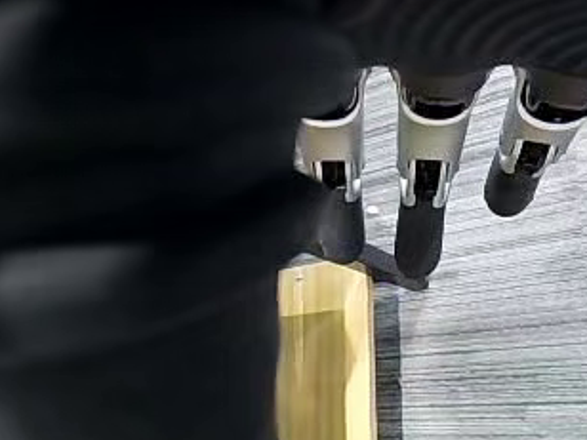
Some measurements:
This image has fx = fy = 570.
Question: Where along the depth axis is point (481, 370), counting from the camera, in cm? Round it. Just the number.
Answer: 59

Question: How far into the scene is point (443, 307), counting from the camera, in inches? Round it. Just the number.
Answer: 25

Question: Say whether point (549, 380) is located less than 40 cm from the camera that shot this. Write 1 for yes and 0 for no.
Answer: 0

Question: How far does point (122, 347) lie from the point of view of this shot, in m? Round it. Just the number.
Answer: 0.05

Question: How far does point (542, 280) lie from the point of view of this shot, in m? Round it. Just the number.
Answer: 0.58

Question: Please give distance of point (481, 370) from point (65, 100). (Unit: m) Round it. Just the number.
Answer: 0.62

